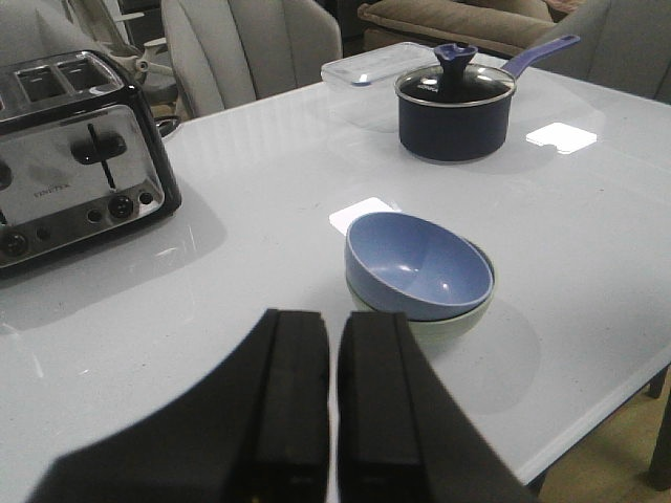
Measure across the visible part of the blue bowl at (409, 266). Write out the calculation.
Physical size ≈ 12.7 cm
Edge pixels: (346, 249), (490, 290)
Apparent size = √((490 - 346)² + (290 - 249)²) = 150 px
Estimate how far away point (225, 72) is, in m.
1.39
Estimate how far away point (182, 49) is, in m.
1.27
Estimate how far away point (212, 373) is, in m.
0.09
